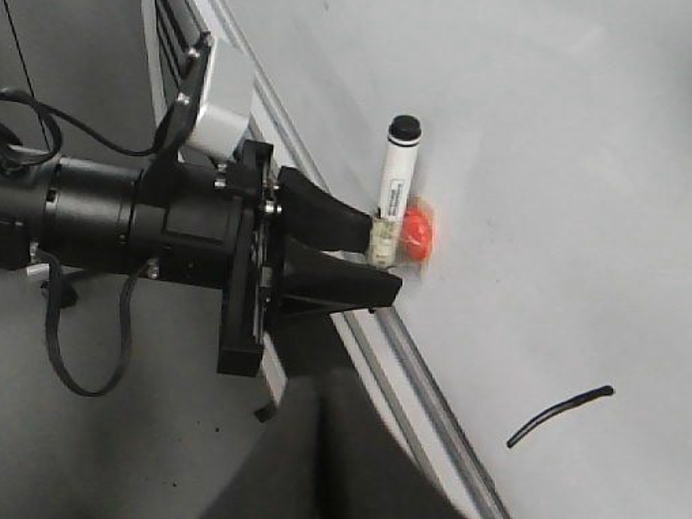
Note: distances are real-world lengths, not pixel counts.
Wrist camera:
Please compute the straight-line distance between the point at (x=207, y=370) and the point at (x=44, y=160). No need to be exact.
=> approximately 105 cm
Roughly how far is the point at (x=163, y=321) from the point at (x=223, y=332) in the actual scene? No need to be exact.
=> approximately 113 cm
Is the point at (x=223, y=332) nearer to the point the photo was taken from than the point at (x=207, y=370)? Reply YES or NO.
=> YES
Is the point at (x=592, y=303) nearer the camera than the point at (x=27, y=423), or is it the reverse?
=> the point at (x=592, y=303)
